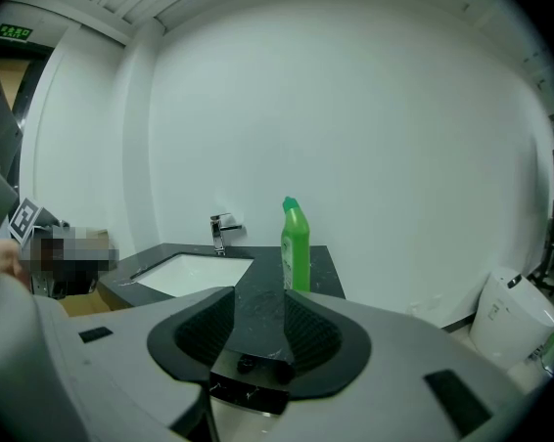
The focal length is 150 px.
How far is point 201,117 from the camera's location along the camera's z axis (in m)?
0.616

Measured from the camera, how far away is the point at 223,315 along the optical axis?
90mm

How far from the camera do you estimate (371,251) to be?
0.618 meters

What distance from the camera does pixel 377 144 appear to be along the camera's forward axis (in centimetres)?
52.9

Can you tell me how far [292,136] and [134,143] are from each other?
3.027 feet

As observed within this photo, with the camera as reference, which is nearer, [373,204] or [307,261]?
[307,261]

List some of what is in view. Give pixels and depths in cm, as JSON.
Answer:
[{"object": "bottle", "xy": [294, 246], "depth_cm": 26.2}]

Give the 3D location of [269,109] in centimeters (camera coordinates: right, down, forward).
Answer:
(-2.3, -49.9, 56.7)

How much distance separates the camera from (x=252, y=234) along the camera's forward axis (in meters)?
0.694

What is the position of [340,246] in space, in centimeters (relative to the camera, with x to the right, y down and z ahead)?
(28.1, 11.5, 63.7)

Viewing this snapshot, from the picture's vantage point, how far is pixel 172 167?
695 mm

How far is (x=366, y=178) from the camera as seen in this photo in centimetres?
56.5

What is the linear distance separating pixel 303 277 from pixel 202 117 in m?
0.847

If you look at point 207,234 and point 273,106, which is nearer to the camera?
point 273,106

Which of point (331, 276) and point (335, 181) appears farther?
point (335, 181)

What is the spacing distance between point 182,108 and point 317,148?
2.553ft

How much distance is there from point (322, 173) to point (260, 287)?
0.488 m

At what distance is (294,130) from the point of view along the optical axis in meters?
0.573
